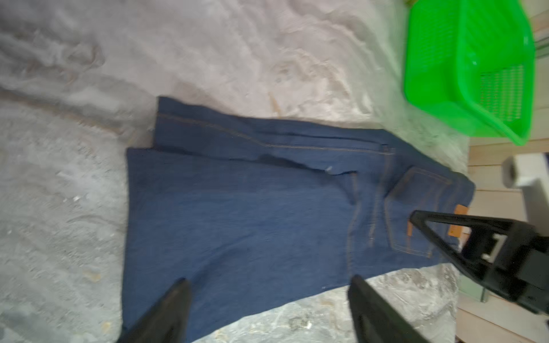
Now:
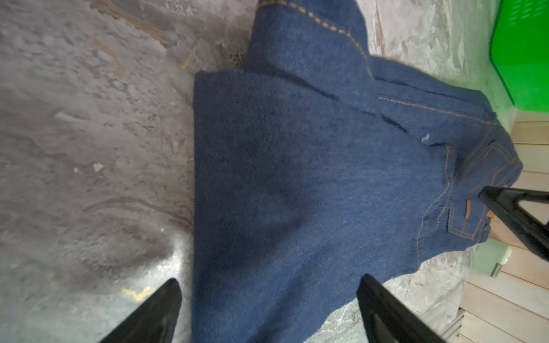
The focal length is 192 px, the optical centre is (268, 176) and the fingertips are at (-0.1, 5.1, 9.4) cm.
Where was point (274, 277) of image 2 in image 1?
[174, 264]
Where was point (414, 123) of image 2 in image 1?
[310, 159]
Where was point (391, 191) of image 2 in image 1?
[287, 209]
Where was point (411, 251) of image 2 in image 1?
[343, 264]
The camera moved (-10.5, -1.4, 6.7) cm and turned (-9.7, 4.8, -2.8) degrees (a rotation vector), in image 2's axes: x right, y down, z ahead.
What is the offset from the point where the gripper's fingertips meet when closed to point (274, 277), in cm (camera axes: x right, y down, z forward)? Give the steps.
Match in image 1: (174, 264)
Lens distortion: small
With the camera's turn undone = (174, 264) rotated by (9.7, -4.8, 2.8) degrees = (156, 225)
Parallax in x = 156 - 274 = -118 px
Pixels from centre = 156 - 268 = -112 px
Depth = (focal length × move right - pixels from centre × move ahead) / parallax = (192 × (-10.5) - (-112) × 6.7) / (-118) = (-2016 - (-750.4)) / (-118) = -1265.6 / (-118) = 10.7 cm
Right of the camera ≈ 0.3 cm
Down from the camera ≈ 5.3 cm
Offset = (right, down, depth) - fingertips = (0.3, 5.3, 10.7) - (-0.1, 5.1, 9.4) = (0.4, 0.2, 1.3) cm
Would the fingertips close on that exact spot? maybe
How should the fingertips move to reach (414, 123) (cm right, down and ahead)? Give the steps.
Match in image 1: (310, 159)
Lens distortion: small
With the camera's turn undone = (310, 159) rotated by (9.7, -4.8, 2.8) degrees = (296, 128)
Parallax in x = 296 - 414 = -118 px
Pixels from centre = 296 - 268 = 28 px
Depth = (focal length × move right - pixels from centre × move ahead) / parallax = (192 × (-10.5) - 28 × 6.7) / (-118) = (-2016 - 187.6) / (-118) = -2203.6 / (-118) = 18.7 cm
Right of the camera ≈ 14.2 cm
Down from the camera ≈ -4.9 cm
Offset = (right, down, depth) - fingertips = (14.2, -4.9, 18.7) - (-0.1, 5.1, 9.4) = (14.3, -10.0, 9.3) cm
Would the fingertips close on that exact spot? no
